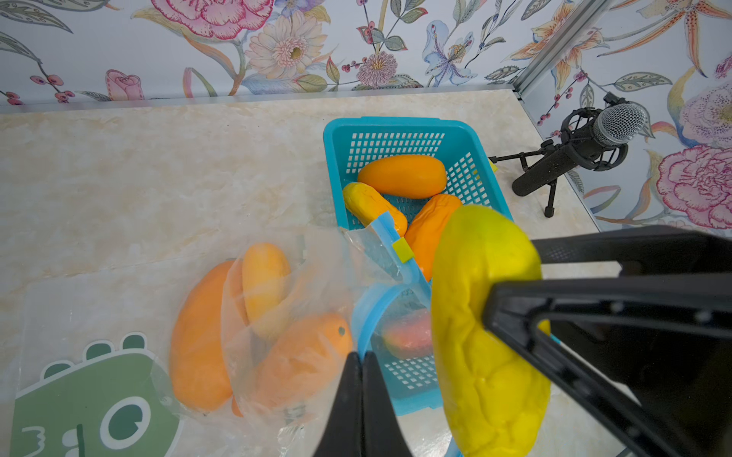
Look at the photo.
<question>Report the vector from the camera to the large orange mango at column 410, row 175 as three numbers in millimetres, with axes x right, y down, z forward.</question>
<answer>75, -70, 405</answer>
